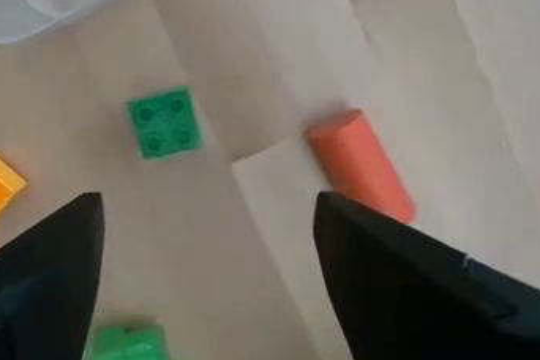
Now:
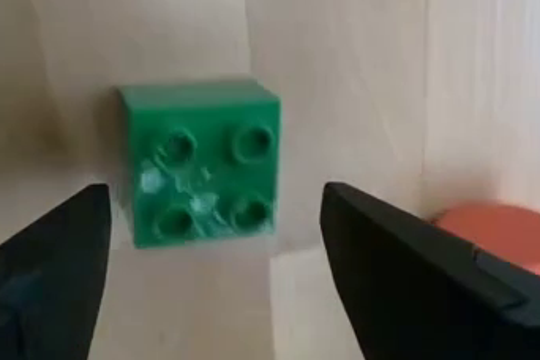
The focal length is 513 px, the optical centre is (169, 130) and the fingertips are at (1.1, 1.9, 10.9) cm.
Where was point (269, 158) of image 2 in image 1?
[185, 111]
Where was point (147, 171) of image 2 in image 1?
[137, 125]
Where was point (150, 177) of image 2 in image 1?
[139, 127]
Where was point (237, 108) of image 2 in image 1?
[169, 94]
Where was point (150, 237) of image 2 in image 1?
[147, 153]
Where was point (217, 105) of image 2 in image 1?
[161, 95]
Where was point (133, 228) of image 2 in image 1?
[141, 151]
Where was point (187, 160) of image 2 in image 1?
[151, 117]
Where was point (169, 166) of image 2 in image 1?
[145, 121]
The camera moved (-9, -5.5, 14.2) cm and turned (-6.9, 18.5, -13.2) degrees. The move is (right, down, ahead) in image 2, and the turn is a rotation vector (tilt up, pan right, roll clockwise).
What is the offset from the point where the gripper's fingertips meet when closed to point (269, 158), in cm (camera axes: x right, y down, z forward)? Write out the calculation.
Same point in image 1: (185, 111)
Lens distortion: small
Without the rotation = (185, 111) rotated by (6.9, -18.5, 13.2) degrees = (27, 31)
Parallax in x = 27 - 269 = -242 px
Pixels from centre = 27 - 169 = -142 px
Depth = (focal length * move right - pixels from centre * move ahead) / parallax = (513 * (-9) - (-142) * 14.2) / (-242) = (-4617 - (-2016.4)) / (-242) = -2600.6 / (-242) = 10.7 cm
Right of the camera = (x - centre x) * depth / focal length = (269 - 169) * 10.7 / 513 = 2.1 cm
Down from the camera = (y - centre y) * depth / focal length = (158 - 130) * 10.7 / 513 = 0.6 cm
Offset = (right, down, depth) - fingertips = (2.1, 0.6, 10.7) - (1.1, 1.9, 10.9) = (1.0, -1.3, -0.2) cm
Between the fingers? maybe
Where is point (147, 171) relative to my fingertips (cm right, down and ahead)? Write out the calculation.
Same point in image 1: (137, 125)
Lens distortion: small
Without the rotation = (137, 125) rotated by (6.9, -18.5, 13.2) degrees = (-29, 32)
Parallax in x = -29 - 147 = -176 px
Pixels from centre = -29 - 169 = -198 px
Depth = (focal length * move right - pixels from centre * move ahead) / parallax = (513 * (-9) - (-198) * 14.2) / (-176) = (-4617 - (-2811.6)) / (-176) = -1805.4 / (-176) = 10.3 cm
Right of the camera = (x - centre x) * depth / focal length = (147 - 169) * 10.3 / 513 = -0.4 cm
Down from the camera = (y - centre y) * depth / focal length = (171 - 130) * 10.3 / 513 = 0.8 cm
Offset = (right, down, depth) - fingertips = (-0.4, 0.8, 10.3) - (1.1, 1.9, 10.9) = (-1.5, -1.1, -0.6) cm
Between the fingers? maybe
